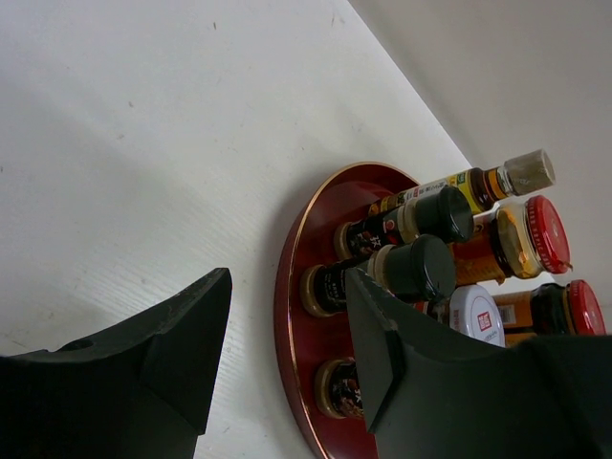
Input: When you look at this picture and think about how far things are from the camera, which would you say is nearer, the spot at pixel (297, 292) or the spot at pixel (290, 378)?
Output: the spot at pixel (290, 378)
Input: Taking depth into account, what's the distance between the spot at pixel (297, 292) and the spot at pixel (142, 269)? Roughly is fine.
Output: about 11 centimetres
Input: Please tell me whether the spot at pixel (80, 268) or the spot at pixel (439, 148) is farther from the camera.
Output: the spot at pixel (439, 148)
Input: Which is at less depth: the spot at pixel (331, 307) or the spot at pixel (142, 269)?
Output: the spot at pixel (142, 269)
Input: please estimate depth for the spot at pixel (390, 277)
Roughly is fine.
Output: about 22 centimetres
